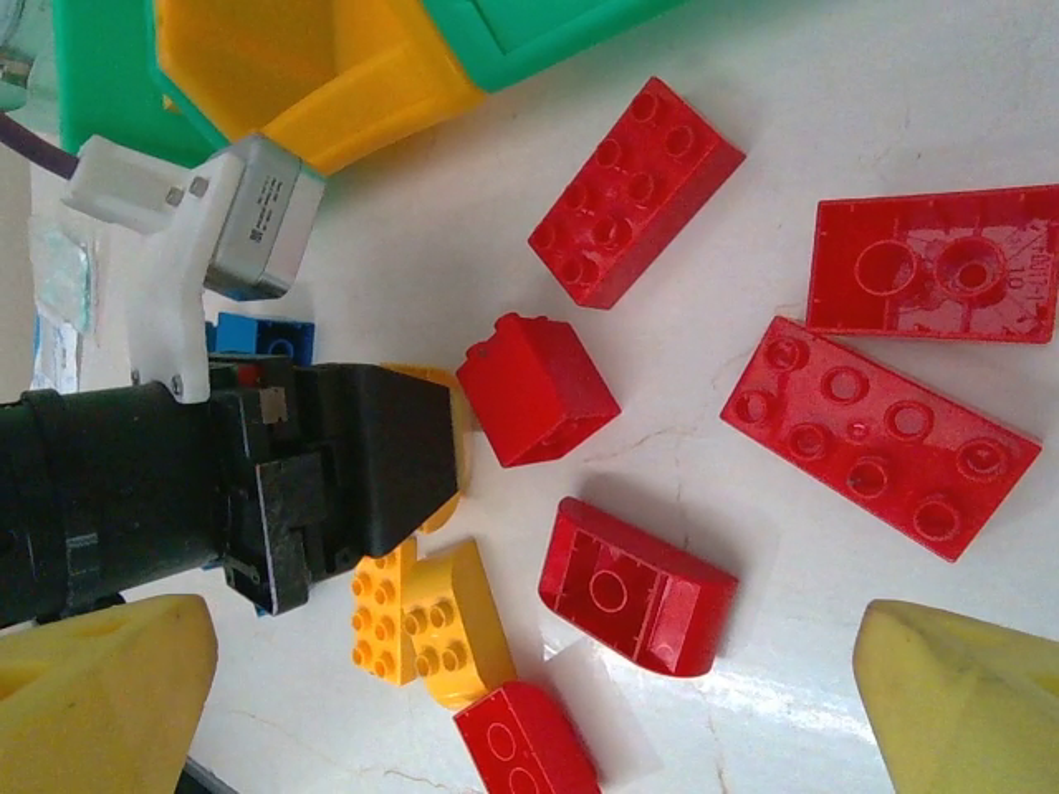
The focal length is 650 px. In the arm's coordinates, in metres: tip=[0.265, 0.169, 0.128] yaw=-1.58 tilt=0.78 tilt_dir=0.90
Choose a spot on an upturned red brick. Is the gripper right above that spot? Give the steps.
Upturned red brick: pixel (636, 586)
Spot straight below the gripper: (784, 512)
Error right in the image ~ -0.037 m
Error up in the image ~ -0.023 m
Image right, in the arm's axes = (cos(yaw), sin(yaw)) = (cos(-1.58), sin(-1.58)) = (-0.009, -1.000)
Image up, in the arm's axes = (-sin(yaw), cos(yaw)) = (1.000, -0.009)
Move = error right * image right + error up * image up = -0.037 * (-0.009, -1.000) + (-0.023) * (1.000, -0.009) = (-0.023, 0.037) m
New position = tip + move = (0.265, 0.169) + (-0.023, 0.037) = (0.242, 0.206) m
Distance to move = sqrt((-0.023)**2 + 0.037**2) = 0.044 m
Lined up (within 0.02 m)? 0.044 >= 0.02, so no
